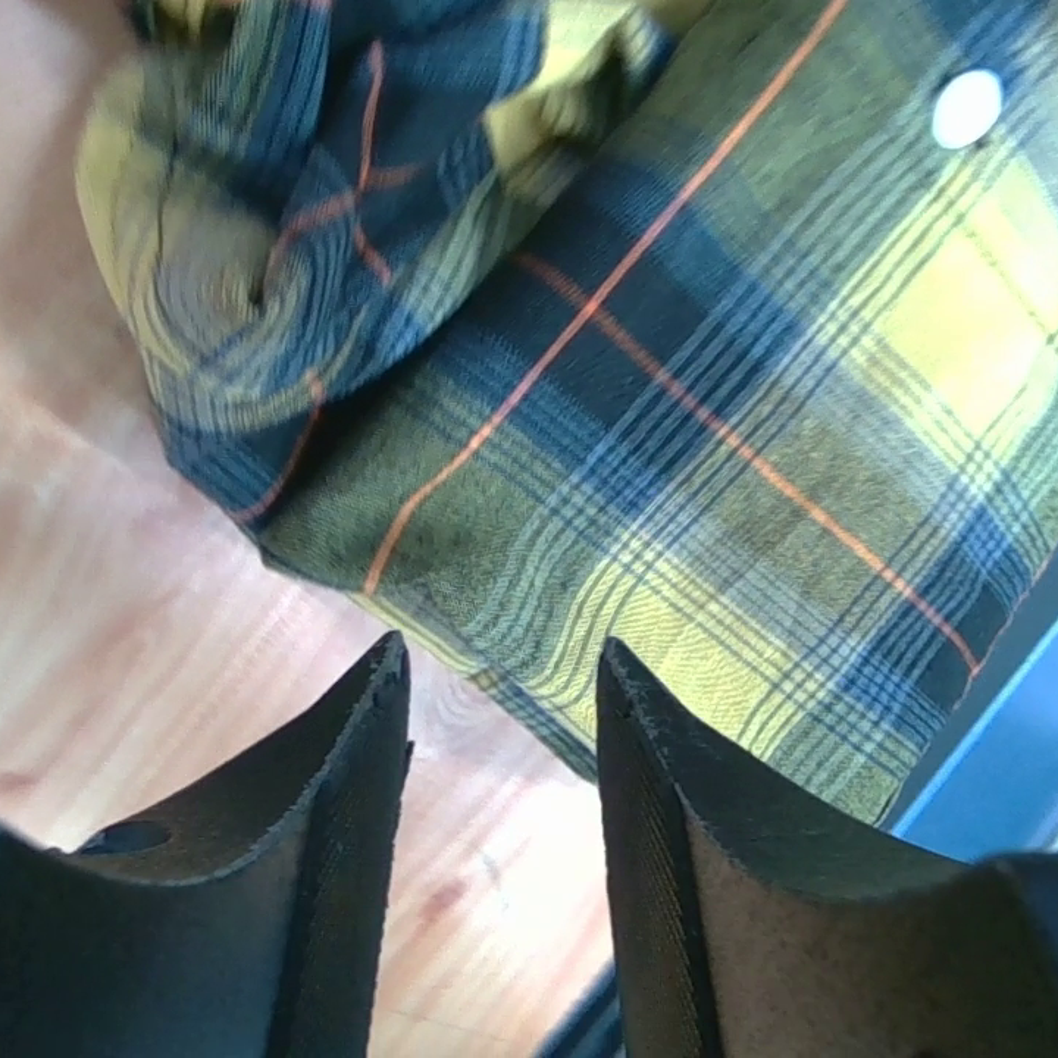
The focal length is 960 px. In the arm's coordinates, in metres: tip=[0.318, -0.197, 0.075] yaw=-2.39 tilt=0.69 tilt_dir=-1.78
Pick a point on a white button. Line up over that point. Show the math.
White button: at (966, 115)
Spot straight below the gripper: (390, 559)
Error right in the image: about 0.110 m
Error up in the image: about 0.074 m
Image right, in the arm's axes = (cos(yaw), sin(yaw)) = (cos(-2.39), sin(-2.39)) = (-0.731, -0.683)
Image up, in the arm's axes = (-sin(yaw), cos(yaw)) = (0.683, -0.731)
Move = error right * image right + error up * image up = 0.110 * (-0.731, -0.683) + 0.074 * (0.683, -0.731) = (-0.030, -0.129) m
Target = tip + move = (0.318, -0.197) + (-0.030, -0.129) = (0.288, -0.326) m
Length of the move = sqrt((-0.030)^2 + (-0.129)^2) = 0.132 m
Lined up to begin with (within 0.02 m)? 0.132 >= 0.02, so no
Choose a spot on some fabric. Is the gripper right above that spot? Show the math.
Fabric: at (651, 362)
Spot straight below the gripper: (390, 559)
Error right in the image: about 0.051 m
Error up in the image: about 0.031 m
Image right, in the arm's axes = (cos(yaw), sin(yaw)) = (cos(-2.39), sin(-2.39)) = (-0.731, -0.683)
Image up, in the arm's axes = (-sin(yaw), cos(yaw)) = (0.683, -0.731)
Move = error right * image right + error up * image up = 0.051 * (-0.731, -0.683) + 0.031 * (0.683, -0.731) = (-0.016, -0.057) m
Target = tip + move = (0.318, -0.197) + (-0.016, -0.057) = (0.302, -0.254) m
Length of the move = sqrt((-0.016)^2 + (-0.057)^2) = 0.059 m
Lined up (within 0.02 m)? 0.059 >= 0.02, so no
